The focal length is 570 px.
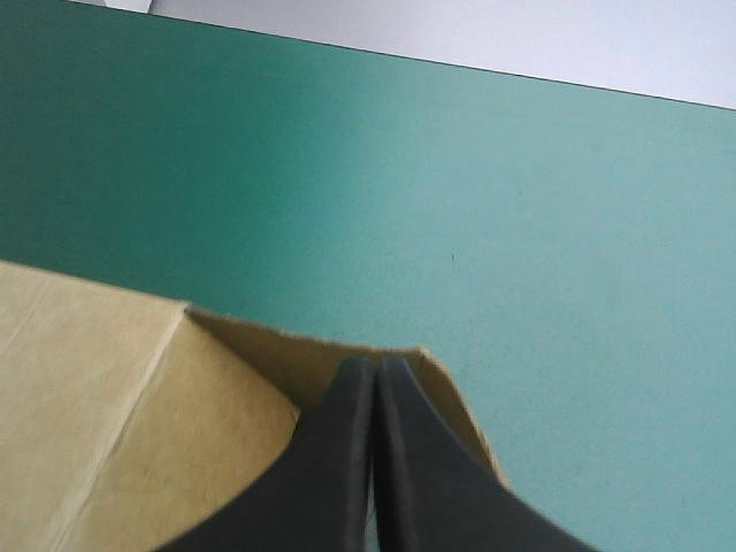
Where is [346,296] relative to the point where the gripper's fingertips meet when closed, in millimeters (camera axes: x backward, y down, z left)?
(-321, 5, 17)

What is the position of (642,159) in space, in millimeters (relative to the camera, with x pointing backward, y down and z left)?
(-508, -80, -244)

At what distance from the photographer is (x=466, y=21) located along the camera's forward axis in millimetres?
618

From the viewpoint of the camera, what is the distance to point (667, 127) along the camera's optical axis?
0.526 metres

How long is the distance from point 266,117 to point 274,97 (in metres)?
0.027

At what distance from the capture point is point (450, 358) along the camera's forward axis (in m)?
0.419

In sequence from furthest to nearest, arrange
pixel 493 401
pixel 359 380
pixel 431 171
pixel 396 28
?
pixel 396 28 > pixel 431 171 > pixel 493 401 > pixel 359 380

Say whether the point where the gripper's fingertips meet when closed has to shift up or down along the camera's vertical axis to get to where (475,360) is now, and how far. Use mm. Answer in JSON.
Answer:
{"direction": "down", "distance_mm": 50}

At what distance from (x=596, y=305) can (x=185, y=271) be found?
323 millimetres

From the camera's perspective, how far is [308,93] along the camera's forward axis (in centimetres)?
55.4

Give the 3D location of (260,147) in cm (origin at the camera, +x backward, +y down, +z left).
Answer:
(-52.1, -9.3, 9.8)

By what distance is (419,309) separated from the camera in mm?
438

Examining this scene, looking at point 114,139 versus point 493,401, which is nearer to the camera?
point 493,401

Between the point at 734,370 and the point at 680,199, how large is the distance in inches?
5.88

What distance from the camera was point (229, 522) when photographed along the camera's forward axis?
0.064 metres

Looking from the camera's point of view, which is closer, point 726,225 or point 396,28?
point 726,225

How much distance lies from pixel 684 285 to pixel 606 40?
11.18 inches

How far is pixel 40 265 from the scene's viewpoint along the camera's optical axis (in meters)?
0.464

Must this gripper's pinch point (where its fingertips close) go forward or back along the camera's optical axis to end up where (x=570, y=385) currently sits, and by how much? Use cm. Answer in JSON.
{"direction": "forward", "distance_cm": 28.6}

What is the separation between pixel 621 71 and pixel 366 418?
22.69 inches

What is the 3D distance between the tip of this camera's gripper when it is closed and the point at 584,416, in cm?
32.4

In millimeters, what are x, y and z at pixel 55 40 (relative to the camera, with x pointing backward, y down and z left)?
(-597, -217, 324)

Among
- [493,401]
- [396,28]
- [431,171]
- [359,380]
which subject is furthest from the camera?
[396,28]

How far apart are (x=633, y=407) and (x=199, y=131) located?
0.428 m

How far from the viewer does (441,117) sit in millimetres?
536

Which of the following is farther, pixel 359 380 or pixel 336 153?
pixel 336 153

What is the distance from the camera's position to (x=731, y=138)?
0.519 m
